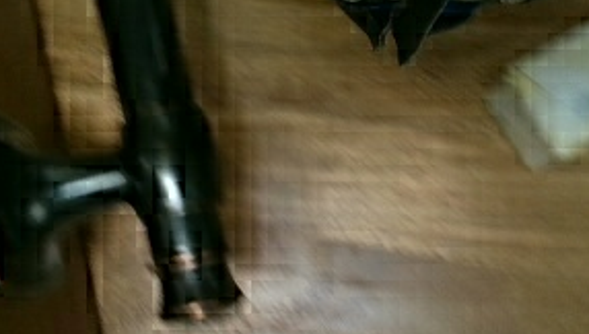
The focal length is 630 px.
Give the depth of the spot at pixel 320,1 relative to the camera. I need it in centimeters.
It's 24.6 centimeters away.
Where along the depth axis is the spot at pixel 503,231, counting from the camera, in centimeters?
23.7 centimeters, roughly.
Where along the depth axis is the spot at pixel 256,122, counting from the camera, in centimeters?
Approximately 24.2 centimeters.
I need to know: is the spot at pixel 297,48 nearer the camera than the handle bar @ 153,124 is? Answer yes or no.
No
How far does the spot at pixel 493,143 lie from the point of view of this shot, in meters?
Looks like 0.240 meters.
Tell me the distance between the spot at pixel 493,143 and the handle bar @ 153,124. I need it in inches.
Close to 5.1 inches.
